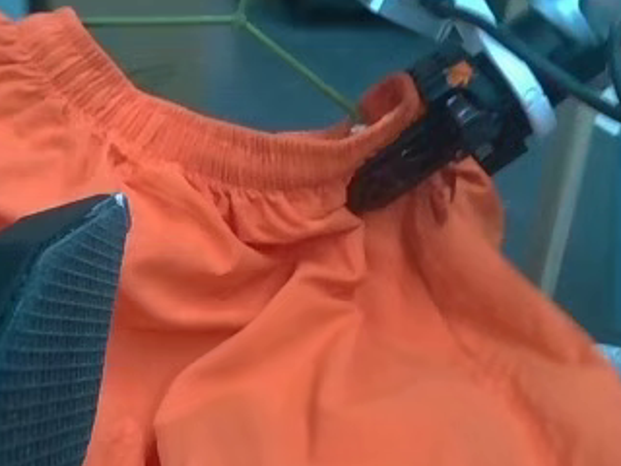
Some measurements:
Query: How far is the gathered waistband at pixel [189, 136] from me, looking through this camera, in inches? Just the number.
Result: 13.4
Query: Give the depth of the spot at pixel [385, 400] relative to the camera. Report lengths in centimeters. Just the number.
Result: 32.9
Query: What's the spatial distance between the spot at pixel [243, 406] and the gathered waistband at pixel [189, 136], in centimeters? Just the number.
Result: 11.8
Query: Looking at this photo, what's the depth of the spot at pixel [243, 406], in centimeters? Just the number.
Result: 31.8
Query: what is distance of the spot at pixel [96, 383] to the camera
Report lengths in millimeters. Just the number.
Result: 96
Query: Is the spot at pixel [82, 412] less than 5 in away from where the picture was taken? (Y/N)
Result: Y
